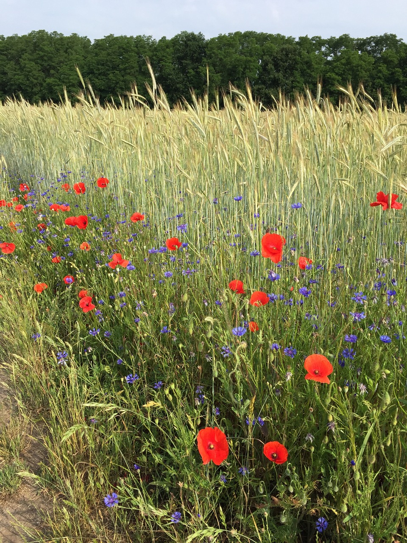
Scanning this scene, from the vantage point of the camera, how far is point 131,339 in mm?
1914

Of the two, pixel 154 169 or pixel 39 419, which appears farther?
pixel 154 169

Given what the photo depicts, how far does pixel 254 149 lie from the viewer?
2.75 m

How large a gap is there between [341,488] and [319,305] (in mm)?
682

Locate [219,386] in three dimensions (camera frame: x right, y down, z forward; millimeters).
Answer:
(66, 463, 1557)

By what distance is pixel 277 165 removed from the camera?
2.74 m

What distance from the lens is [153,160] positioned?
3.39 m

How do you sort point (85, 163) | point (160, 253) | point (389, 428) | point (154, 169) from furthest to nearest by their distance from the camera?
1. point (85, 163)
2. point (154, 169)
3. point (160, 253)
4. point (389, 428)

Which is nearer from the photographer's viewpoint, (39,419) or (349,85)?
(39,419)

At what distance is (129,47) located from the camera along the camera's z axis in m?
26.1

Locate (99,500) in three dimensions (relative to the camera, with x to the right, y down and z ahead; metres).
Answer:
(-0.37, 0.81, 1.38)

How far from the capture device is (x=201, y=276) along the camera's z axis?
5.92 ft

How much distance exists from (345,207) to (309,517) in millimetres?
1819

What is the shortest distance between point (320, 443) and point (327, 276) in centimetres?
83

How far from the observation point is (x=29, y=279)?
8.63ft

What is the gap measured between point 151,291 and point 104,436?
71 centimetres

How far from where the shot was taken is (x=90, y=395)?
1.76 metres

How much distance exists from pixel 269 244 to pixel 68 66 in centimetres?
3123

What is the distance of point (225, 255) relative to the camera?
2021 millimetres

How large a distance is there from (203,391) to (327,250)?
117cm

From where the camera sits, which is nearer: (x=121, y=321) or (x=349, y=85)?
(x=121, y=321)

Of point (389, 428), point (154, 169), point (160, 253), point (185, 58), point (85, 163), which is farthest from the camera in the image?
point (185, 58)

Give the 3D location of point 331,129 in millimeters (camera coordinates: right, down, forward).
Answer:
(902, -1000, 2721)
